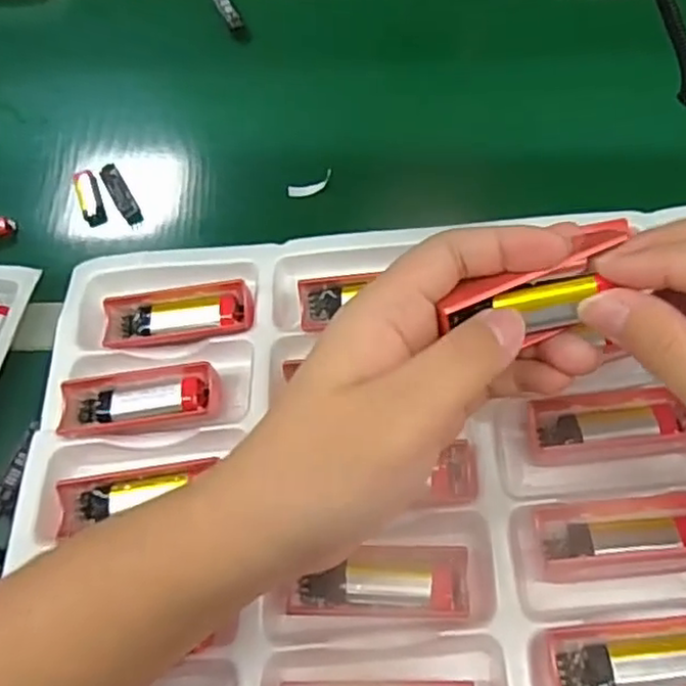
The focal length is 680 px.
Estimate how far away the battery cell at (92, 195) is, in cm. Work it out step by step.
Endpoints: (82, 170), (97, 226)
Actual span ≈ 5.3 cm
Apparent span = √((97 - 82)² + (226 - 170)²) = 58 px
Depth = focal length · actual span / apparent span = 680 · 5.3 / 58 = 62.1 cm
